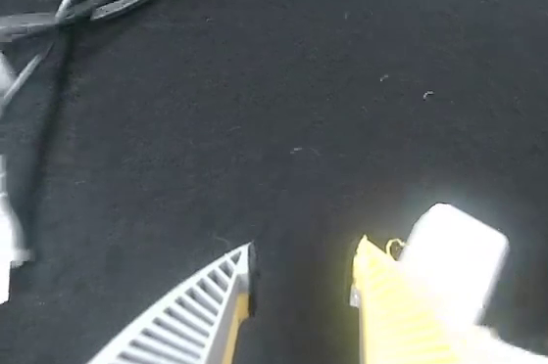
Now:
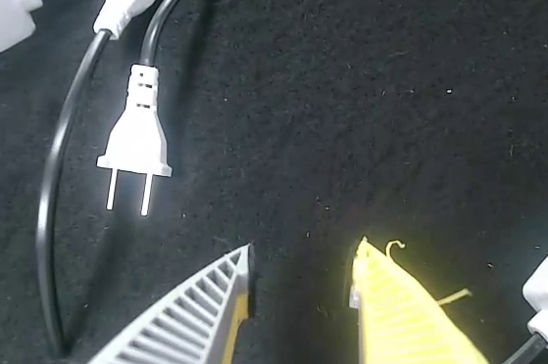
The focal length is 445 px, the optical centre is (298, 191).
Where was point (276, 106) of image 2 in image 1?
[132, 181]
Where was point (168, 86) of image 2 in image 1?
[18, 175]
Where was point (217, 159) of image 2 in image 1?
[73, 239]
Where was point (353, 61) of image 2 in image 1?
[202, 132]
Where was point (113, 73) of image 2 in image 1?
out of view
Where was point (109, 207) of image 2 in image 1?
out of view
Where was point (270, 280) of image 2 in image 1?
hidden
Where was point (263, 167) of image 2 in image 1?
[122, 241]
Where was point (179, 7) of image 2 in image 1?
[27, 99]
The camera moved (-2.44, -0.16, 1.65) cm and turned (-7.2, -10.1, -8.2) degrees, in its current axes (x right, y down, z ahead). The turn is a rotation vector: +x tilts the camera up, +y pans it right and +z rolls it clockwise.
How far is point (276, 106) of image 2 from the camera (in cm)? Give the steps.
Same point in image 1: (132, 181)
Lens distortion: small
With the camera's turn undone = (132, 181) rotated by (7.2, 10.1, 8.2) degrees = (222, 109)
Disparity in x = 222 − 276 = -54 px
Pixels from centre = 222 − 298 = -76 px
Depth = (focal length × move right − pixels from centre × move ahead) / disparity = (445 × (-2.44) − (-76) × 1.65) / (-54) = (-1085.8 − (-125.4)) / (-54) = -960.4 / (-54) = 17.8 cm
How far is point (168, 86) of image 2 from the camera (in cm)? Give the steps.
Same point in image 1: (18, 175)
Lens distortion: small
With the camera's turn undone = (18, 175) rotated by (7.2, 10.1, 8.2) degrees = (122, 90)
Disparity in x = 122 − 168 = -46 px
Pixels from centre = 122 − 298 = -176 px
Depth = (focal length × move right − pixels from centre × move ahead) / disparity = (445 × (-2.44) − (-176) × 1.65) / (-46) = (-1085.8 − (-290.4)) / (-46) = -795.4 / (-46) = 17.3 cm
